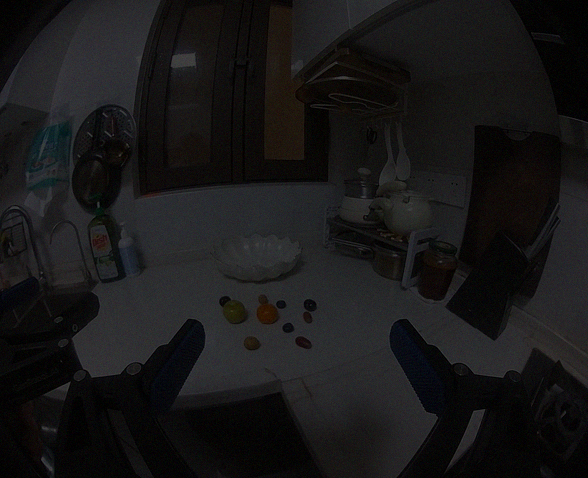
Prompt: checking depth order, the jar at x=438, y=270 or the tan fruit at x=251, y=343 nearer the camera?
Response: The tan fruit.

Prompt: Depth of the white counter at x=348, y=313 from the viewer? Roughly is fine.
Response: About 0.50 m.

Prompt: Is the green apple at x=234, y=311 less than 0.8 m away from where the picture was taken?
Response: Yes.

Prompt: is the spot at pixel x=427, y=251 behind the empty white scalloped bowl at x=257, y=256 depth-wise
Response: No.

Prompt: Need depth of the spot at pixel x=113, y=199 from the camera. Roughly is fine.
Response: About 0.59 m.

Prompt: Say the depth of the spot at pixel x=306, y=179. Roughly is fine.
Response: About 0.92 m.

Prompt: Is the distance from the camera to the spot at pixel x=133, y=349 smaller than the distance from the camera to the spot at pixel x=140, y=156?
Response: Yes.

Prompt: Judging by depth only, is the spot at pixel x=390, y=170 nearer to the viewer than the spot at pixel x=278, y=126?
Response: Yes.

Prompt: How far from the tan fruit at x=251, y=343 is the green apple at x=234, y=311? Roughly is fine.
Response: About 0.09 m.

